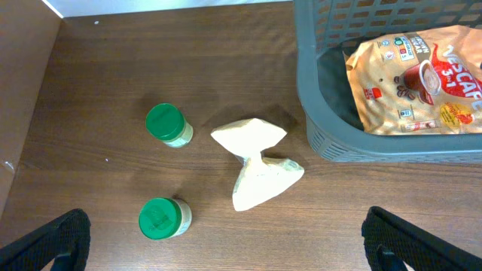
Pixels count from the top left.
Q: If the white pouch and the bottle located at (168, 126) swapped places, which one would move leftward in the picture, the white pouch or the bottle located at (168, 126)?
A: the white pouch
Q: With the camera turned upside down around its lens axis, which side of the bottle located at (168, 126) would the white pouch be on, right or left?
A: left
